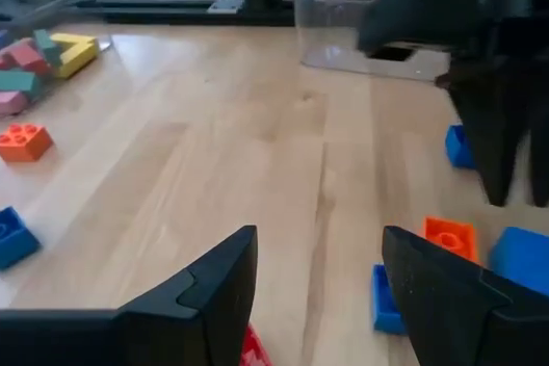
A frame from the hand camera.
> Would a camera move just long enough to touch the small blue cube @ (389, 323) be too short to touch the orange cube @ (24, 142)?
yes
> Discarding the one that sits higher in the picture, which of the small blue block @ (0, 241) or the small blue brick @ (458, 151) is kept?
the small blue block
> If this photo were printed on thin paper and held up to a light, would the orange cube @ (24, 142) look to the left or right of the small blue brick @ (458, 151) when seen from the back?
right
> If I add a logo on one half, which half makes it overlap the small blue brick @ (458, 151), right or left?
right
> Suppose the orange cube @ (24, 142) is to be moved into the small blue cube @ (389, 323)'s column of the photo. Is the needed shift toward the right?
yes
> In pixel coordinates with the origin at the top-left and y increasing downward, which has the larger y value: the small blue block @ (0, 241) or the small blue cube @ (389, 323)?
the small blue cube
